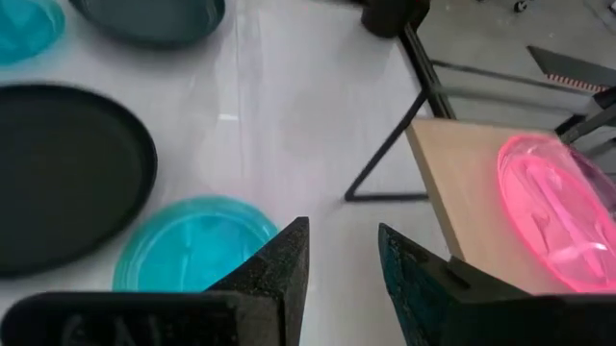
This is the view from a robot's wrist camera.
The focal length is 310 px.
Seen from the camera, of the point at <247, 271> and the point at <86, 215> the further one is the point at <86, 215>.
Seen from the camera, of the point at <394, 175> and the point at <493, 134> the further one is the point at <394, 175>.
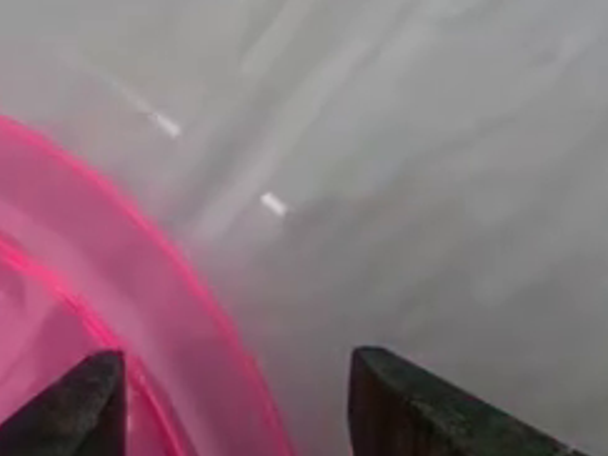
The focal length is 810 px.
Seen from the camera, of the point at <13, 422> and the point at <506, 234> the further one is the point at <506, 234>.
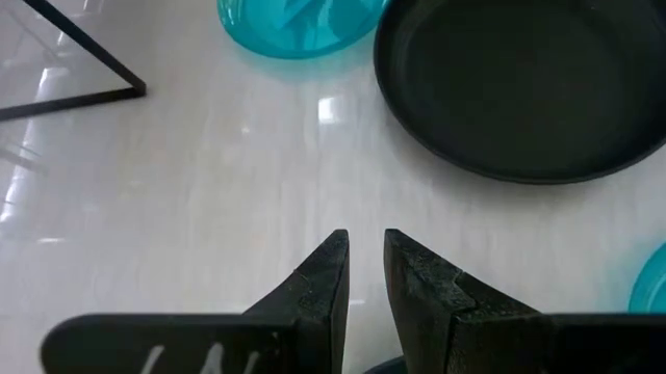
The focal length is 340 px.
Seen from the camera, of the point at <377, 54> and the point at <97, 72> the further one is the point at <97, 72>.
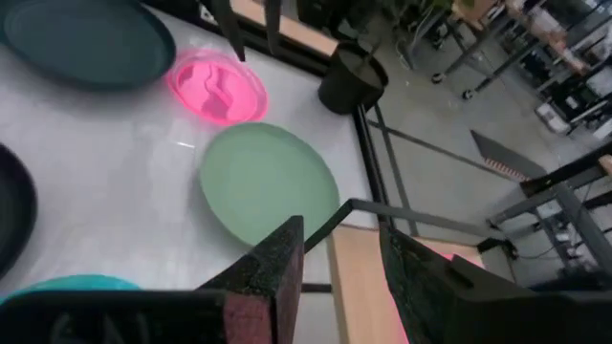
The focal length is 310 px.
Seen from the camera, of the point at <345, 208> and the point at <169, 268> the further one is the point at <169, 268>.
